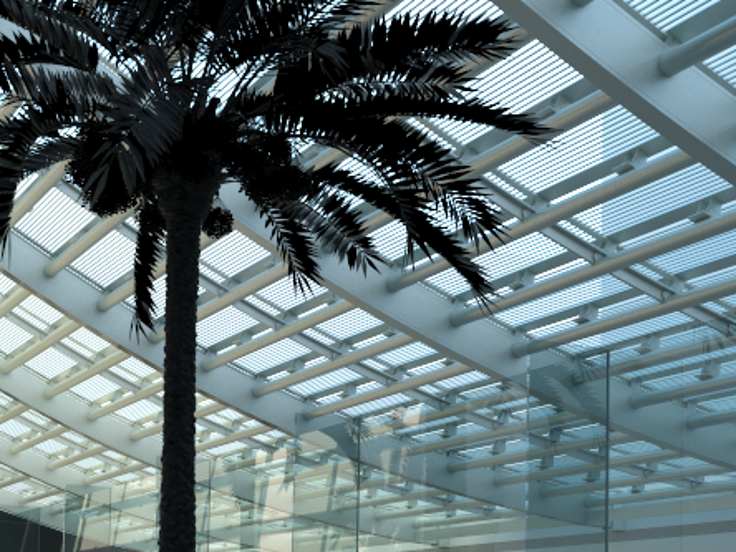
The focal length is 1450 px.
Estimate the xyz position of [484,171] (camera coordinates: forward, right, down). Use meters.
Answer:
(14.63, 1.13, -0.98)

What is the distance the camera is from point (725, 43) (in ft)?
38.5

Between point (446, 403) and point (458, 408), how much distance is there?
0.15 metres

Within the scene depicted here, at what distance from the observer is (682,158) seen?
13.3 meters

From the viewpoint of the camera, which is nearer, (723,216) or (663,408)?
(663,408)

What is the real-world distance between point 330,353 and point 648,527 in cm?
1363

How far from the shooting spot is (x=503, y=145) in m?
14.2

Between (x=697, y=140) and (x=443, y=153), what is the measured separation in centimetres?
235

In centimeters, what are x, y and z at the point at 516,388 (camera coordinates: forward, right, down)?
(863, 88, 67)

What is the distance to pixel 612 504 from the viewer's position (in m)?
7.66

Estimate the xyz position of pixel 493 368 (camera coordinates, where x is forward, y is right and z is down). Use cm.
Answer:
(1830, 156, 117)

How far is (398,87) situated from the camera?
11793mm

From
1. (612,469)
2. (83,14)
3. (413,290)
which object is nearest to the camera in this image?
(612,469)

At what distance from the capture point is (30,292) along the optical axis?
72.7ft

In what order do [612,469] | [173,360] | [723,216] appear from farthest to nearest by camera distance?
[723,216] → [173,360] → [612,469]

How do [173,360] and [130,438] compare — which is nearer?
[173,360]

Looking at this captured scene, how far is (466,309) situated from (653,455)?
411 inches

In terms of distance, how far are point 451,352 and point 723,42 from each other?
715 centimetres

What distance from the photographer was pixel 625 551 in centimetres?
750

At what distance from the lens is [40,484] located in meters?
36.8

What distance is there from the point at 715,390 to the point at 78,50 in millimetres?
5276

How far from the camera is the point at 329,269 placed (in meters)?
17.5

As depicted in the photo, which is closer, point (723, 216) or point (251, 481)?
point (251, 481)
